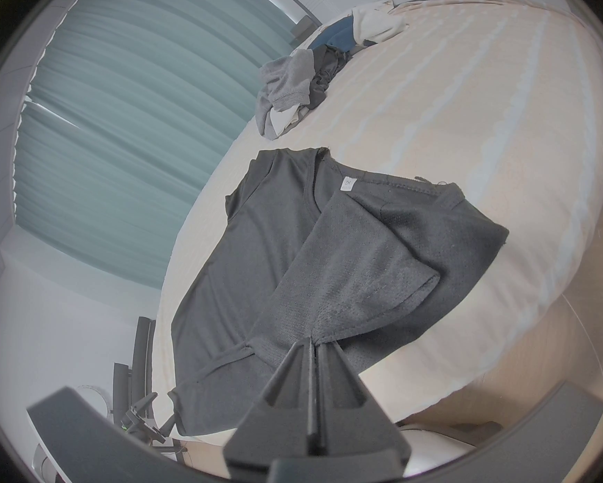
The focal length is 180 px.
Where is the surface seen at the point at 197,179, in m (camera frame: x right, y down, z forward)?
(-0.961, -0.571, 1.475)

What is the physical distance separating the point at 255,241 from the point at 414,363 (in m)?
0.24

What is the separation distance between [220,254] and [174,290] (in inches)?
23.49

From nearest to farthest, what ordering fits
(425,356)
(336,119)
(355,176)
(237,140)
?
1. (425,356)
2. (355,176)
3. (336,119)
4. (237,140)

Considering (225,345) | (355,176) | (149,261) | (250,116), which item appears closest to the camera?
(355,176)

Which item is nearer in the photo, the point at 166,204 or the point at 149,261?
the point at 166,204

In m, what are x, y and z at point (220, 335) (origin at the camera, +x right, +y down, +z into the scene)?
(-0.123, 0.140, 0.238)

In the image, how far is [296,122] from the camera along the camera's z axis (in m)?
0.36

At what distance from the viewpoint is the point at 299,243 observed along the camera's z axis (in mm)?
191

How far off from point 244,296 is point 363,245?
7.07 inches

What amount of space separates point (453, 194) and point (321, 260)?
107 mm

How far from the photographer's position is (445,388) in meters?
0.06

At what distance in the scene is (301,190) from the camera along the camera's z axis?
0.23 m

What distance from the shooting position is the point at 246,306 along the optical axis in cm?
22.0

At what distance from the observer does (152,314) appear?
1.86 m

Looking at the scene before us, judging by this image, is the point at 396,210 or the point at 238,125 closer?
the point at 396,210

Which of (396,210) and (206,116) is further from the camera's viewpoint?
(206,116)

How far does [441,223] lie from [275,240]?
0.18 metres

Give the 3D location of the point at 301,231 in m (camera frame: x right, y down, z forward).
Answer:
(0.000, -0.011, 0.197)

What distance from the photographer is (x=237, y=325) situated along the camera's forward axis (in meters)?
0.22

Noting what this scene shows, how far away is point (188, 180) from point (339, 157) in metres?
1.71

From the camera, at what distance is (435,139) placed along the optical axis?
0.391 ft

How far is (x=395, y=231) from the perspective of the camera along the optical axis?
10.9cm
